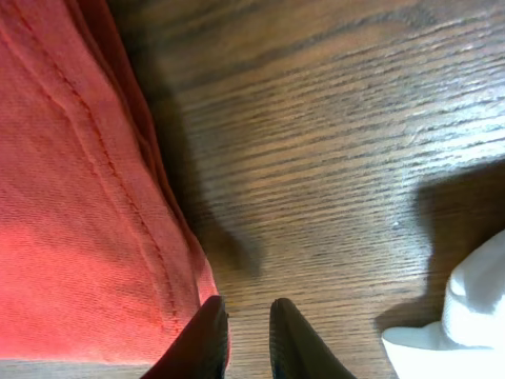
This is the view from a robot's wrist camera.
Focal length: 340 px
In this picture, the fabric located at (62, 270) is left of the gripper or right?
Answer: Left.
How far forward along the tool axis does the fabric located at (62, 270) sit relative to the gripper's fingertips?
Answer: 2.2 centimeters.
